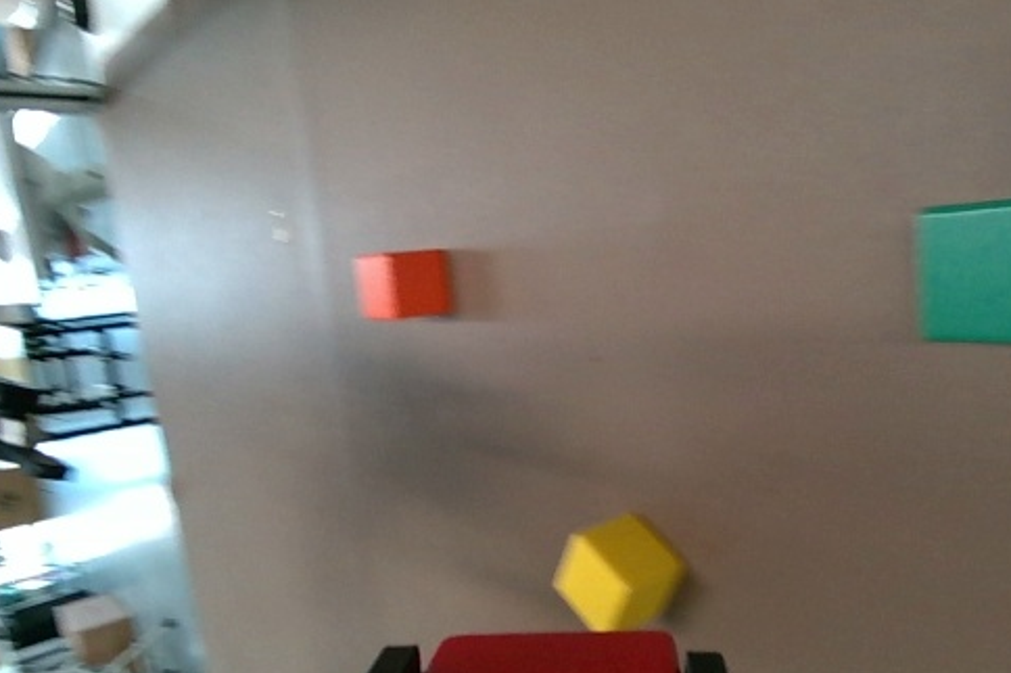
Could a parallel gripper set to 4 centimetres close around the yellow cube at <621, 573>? no
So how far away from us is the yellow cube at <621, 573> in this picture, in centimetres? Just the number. 46.7
